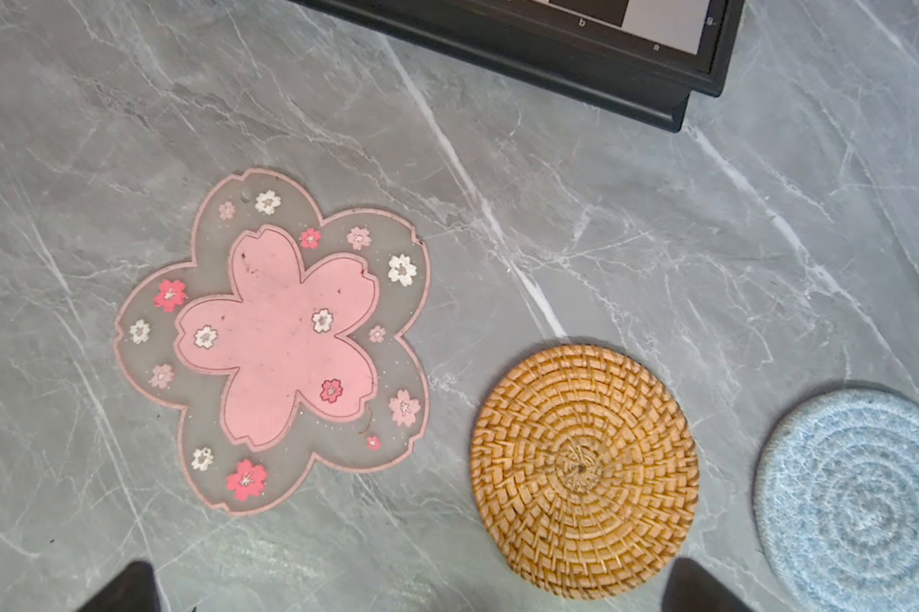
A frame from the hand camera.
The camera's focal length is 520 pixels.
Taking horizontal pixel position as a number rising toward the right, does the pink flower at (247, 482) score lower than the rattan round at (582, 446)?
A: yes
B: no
A: yes
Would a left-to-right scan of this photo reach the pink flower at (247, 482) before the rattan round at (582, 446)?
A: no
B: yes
B: yes
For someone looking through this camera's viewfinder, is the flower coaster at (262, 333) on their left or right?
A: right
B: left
B: left
